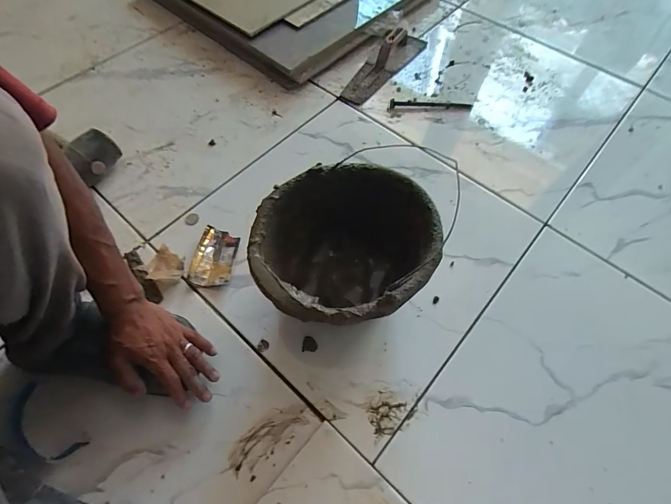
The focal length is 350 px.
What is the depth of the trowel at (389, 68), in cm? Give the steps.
Edges: (342, 100), (413, 36)
True size ≈ 22.9 cm
Size in the image = √((413 - 342)² + (100 - 36)²) = 96 px
Depth = focal length · true size / size in the image = 350 · 22.9 / 96 = 83.5 cm
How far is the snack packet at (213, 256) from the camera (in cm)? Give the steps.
Edges: (222, 230), (203, 287)
True size ≈ 9.9 cm
Size in the image = √((222 - 203)² + (287 - 230)²) = 60 px
Depth = focal length · true size / size in the image = 350 · 9.9 / 60 = 57.8 cm
